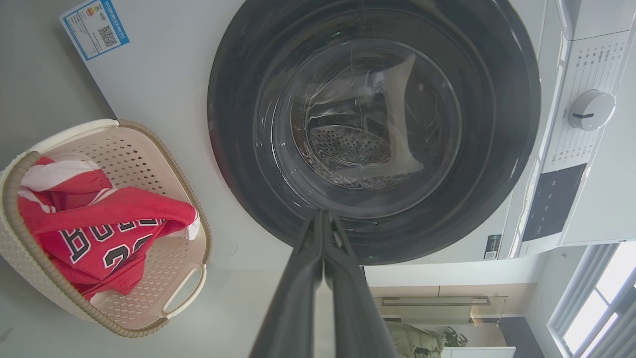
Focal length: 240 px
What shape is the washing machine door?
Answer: Round
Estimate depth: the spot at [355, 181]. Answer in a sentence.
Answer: The camera sees the spot at [355, 181] at a depth of 445 mm.
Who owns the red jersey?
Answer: Can't tell from the photo
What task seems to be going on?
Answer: A robot seems to be doing laundry at a washing machine.
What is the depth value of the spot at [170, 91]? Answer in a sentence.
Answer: Measured from the camera, the spot at [170, 91] is 375 mm away.
